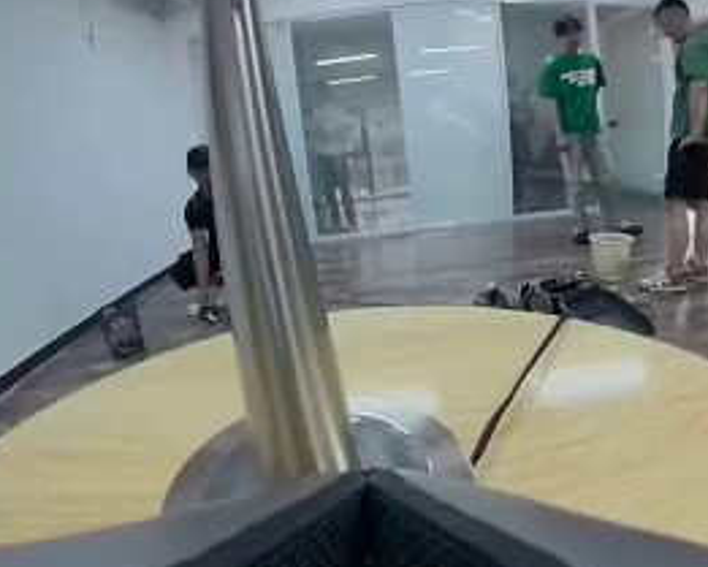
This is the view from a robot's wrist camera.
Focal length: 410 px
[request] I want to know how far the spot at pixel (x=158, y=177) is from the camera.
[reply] 153.4 in or so.
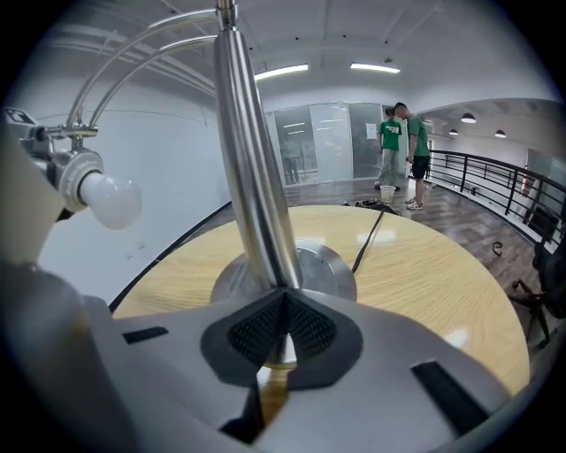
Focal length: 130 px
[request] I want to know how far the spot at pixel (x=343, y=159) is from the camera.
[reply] 144.6 in or so.
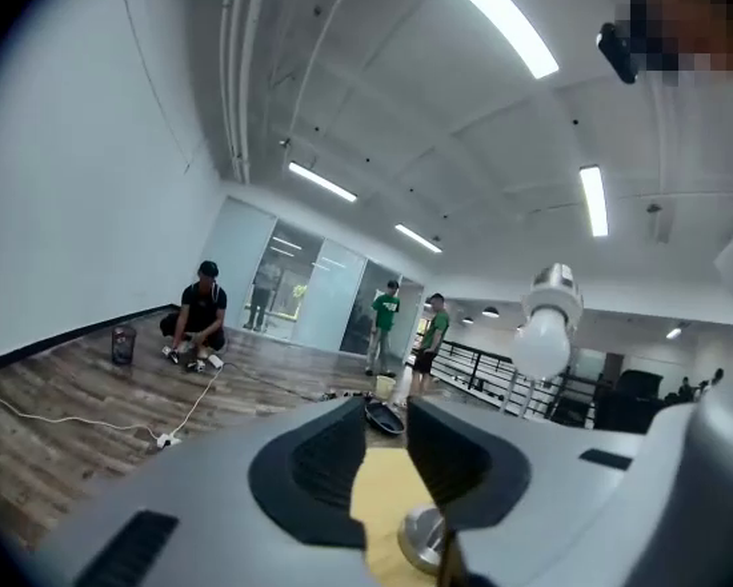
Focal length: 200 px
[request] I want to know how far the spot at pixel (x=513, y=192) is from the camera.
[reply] 110.8 in or so.
